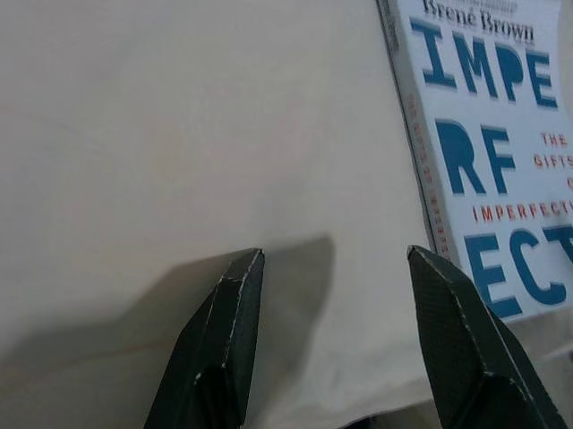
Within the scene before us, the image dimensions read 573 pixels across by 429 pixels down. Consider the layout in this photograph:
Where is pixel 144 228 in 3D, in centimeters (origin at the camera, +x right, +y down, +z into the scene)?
(-3.8, 0.3, 9.6)

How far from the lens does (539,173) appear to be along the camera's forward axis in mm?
192

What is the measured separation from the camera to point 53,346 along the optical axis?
8.4 centimetres

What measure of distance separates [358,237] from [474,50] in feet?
0.45

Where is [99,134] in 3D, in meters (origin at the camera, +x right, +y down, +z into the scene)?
(-0.049, -0.021, 0.094)

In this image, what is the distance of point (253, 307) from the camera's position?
91 mm

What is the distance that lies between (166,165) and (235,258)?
0.03 meters

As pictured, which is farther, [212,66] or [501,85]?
[501,85]

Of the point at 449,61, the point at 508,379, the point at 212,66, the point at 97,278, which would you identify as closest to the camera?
the point at 508,379

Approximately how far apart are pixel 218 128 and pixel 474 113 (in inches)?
5.27

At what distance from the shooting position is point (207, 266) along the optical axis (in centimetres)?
10.2

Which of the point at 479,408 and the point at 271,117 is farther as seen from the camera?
the point at 271,117

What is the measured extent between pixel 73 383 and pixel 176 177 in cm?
5.6

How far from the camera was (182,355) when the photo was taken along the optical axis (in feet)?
0.23

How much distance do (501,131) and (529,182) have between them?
3.0cm

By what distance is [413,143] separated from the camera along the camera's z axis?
0.530ft

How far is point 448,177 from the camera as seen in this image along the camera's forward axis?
0.16 metres

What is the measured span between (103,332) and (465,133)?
6.60 inches

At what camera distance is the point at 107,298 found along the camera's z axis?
9.0 cm

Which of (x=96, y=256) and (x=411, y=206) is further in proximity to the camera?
(x=411, y=206)

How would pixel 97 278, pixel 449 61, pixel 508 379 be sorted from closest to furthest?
pixel 508 379
pixel 97 278
pixel 449 61

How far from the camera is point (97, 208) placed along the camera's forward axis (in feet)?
0.30

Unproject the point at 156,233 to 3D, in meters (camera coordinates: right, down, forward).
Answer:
(-0.036, 0.005, 0.097)
